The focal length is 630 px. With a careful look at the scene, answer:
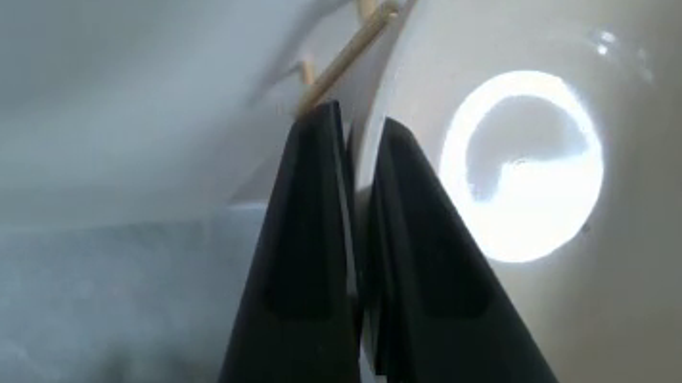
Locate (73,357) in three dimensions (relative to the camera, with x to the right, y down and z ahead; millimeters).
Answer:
(-337, 208, 781)

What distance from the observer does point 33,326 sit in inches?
30.19

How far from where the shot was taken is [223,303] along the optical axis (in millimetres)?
884

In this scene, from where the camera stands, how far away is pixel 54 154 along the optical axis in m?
0.473

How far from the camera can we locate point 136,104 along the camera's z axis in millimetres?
398

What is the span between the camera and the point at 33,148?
0.453 m

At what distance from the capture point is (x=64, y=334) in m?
0.781

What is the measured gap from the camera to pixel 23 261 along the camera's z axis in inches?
30.38

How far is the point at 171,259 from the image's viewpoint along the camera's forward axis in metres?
0.862

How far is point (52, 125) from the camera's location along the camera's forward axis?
41.5 cm
